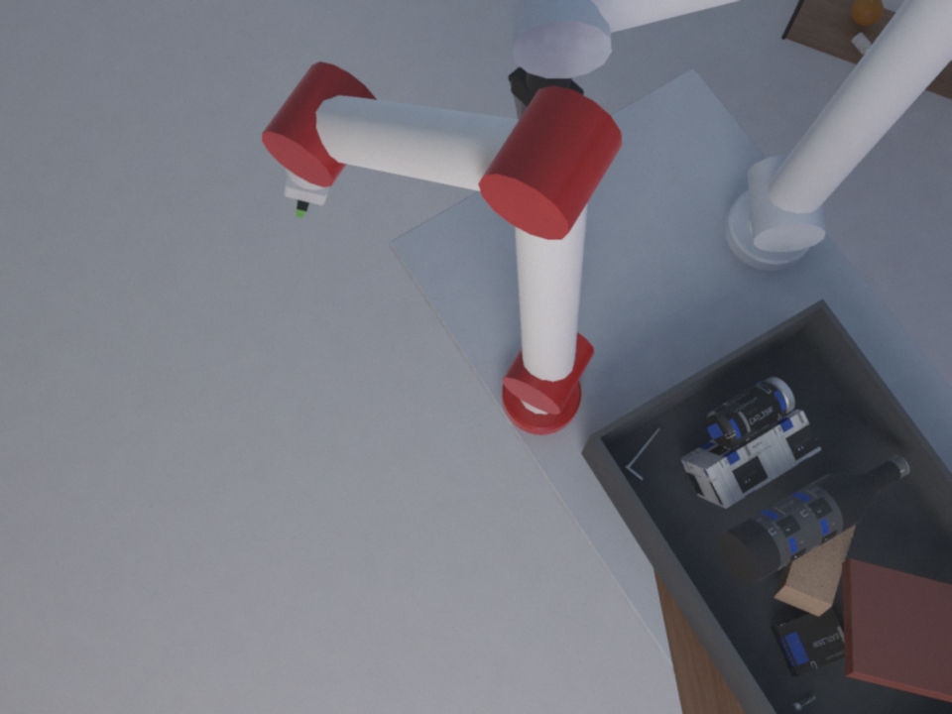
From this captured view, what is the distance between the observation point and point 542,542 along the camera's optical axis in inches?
91.25

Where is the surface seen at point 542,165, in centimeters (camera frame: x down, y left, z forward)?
(-16.0, -5.6, 85.1)

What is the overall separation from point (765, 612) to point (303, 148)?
0.922 meters

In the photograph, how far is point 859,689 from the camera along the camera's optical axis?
1.432 metres

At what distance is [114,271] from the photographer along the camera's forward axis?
8.230 feet

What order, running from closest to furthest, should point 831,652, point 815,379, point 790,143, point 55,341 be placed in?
point 831,652 → point 815,379 → point 55,341 → point 790,143

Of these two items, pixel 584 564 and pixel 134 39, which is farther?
pixel 134 39

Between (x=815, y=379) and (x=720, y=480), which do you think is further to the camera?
(x=815, y=379)

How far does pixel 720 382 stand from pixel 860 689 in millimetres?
476

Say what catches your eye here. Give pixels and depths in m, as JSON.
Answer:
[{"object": "hex key", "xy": [639, 454], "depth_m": 1.525}]

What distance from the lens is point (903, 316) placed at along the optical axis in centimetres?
248.9

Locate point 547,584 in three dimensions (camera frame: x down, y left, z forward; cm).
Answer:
(50.9, -16.1, 229.0)

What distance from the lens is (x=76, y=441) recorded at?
7.806 ft

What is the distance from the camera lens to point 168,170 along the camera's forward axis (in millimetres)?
2593

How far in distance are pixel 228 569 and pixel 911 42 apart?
5.802ft

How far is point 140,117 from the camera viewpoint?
2.637 meters

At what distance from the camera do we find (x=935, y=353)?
2462 mm

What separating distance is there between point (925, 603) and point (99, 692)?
1694mm
